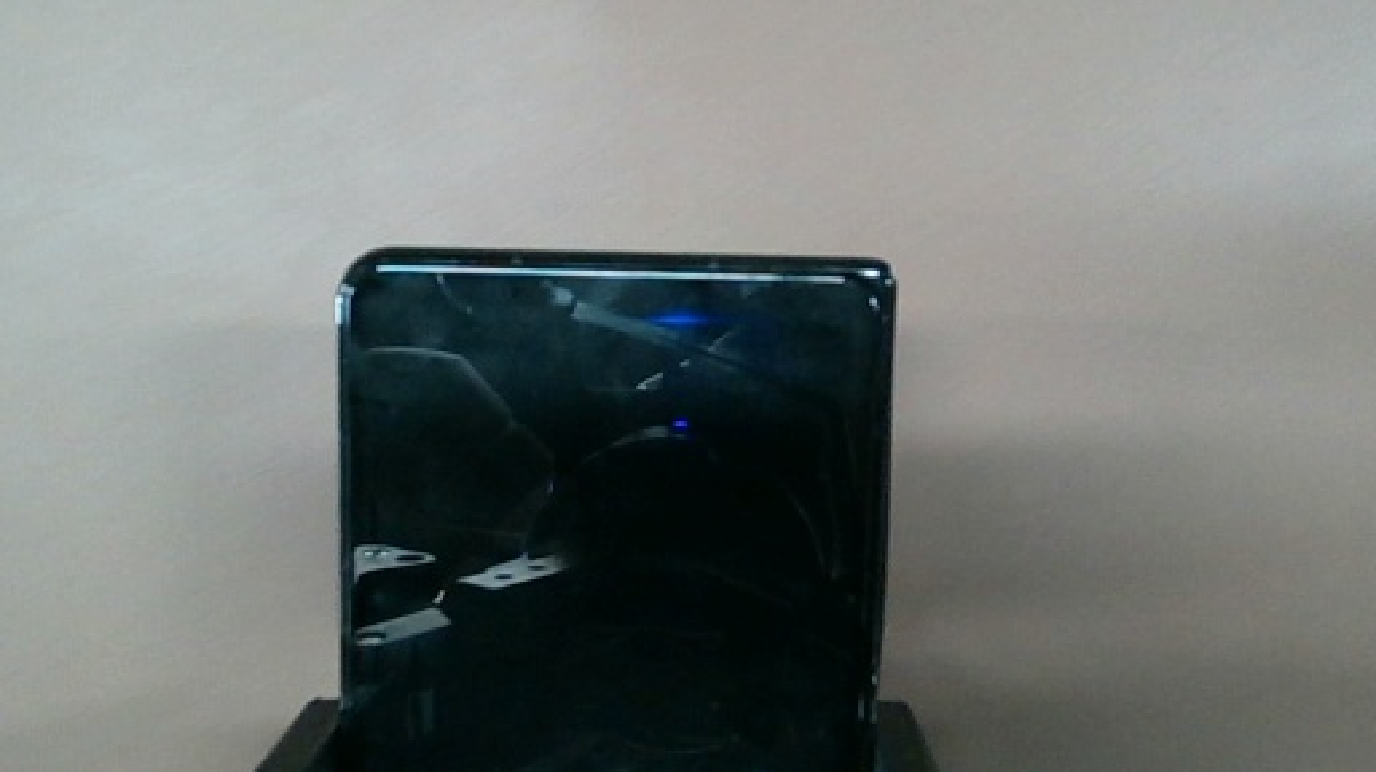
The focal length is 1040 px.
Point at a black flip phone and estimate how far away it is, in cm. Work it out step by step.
Location: (615, 459)
Endpoints: (344, 615), (881, 615)
Size in pixels = 881 - 344 = 537 px
Real size ~ 6.9 cm
Depth = focal length * real size / size in pixels = 1040 * 6.9 / 537 = 13.4 cm
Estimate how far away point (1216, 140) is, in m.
0.201
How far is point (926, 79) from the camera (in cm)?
19.5
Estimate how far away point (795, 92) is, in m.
0.193
